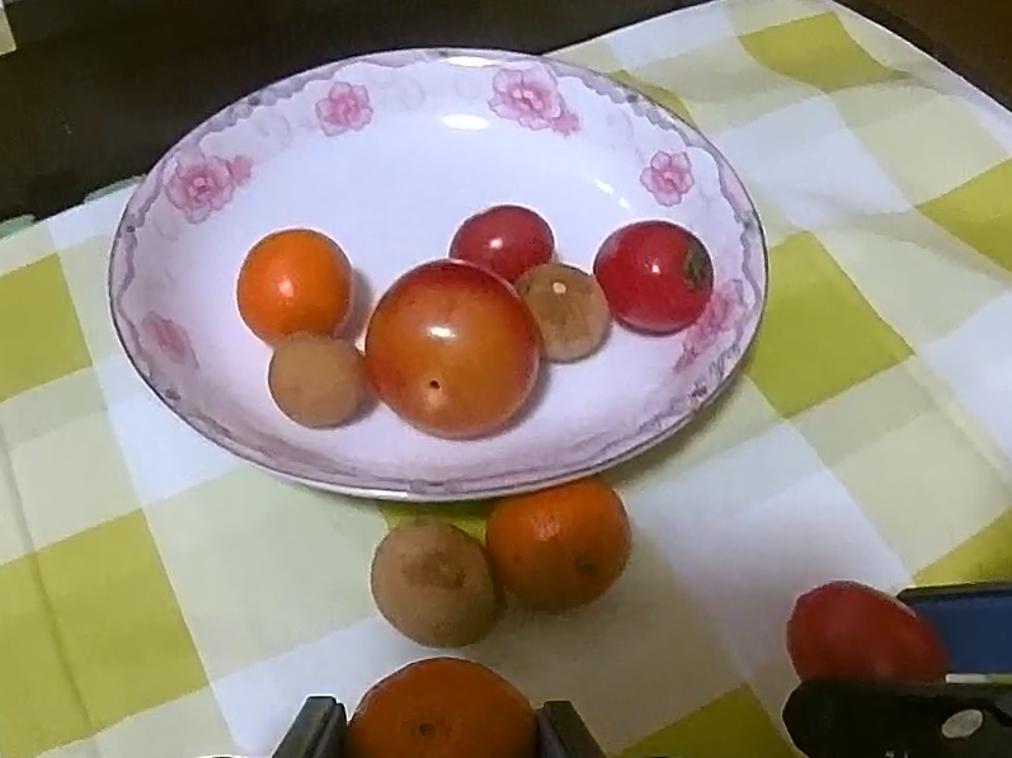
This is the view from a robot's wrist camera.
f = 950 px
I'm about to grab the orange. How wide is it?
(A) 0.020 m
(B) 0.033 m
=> (B)
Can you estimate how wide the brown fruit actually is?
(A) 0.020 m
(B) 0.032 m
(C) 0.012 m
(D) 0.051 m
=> (B)
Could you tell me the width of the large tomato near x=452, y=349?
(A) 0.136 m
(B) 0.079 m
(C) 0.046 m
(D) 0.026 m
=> (C)
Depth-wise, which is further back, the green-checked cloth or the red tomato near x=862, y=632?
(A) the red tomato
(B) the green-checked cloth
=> (B)
